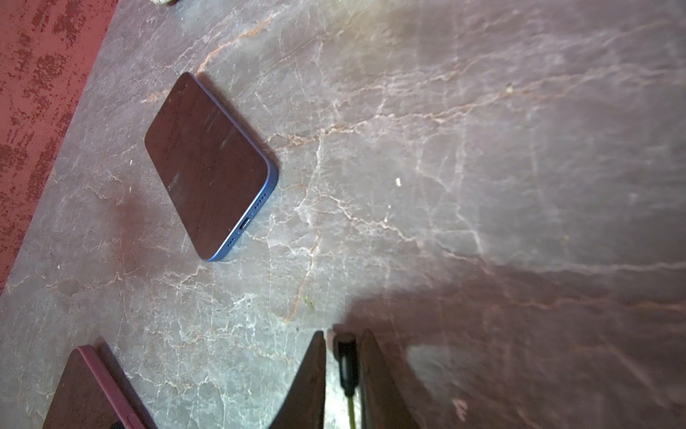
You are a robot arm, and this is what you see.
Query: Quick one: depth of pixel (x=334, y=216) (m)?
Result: I'd estimate 0.119 m.
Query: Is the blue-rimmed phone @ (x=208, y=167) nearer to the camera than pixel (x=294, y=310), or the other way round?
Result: Pixel (x=294, y=310), I think.
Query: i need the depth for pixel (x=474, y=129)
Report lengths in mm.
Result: Roughly 99 mm.
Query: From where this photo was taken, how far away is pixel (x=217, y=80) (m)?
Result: The depth is 0.196 m.
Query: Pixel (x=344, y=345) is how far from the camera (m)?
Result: 0.093 m, roughly.
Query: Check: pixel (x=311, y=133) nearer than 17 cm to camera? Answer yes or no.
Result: yes
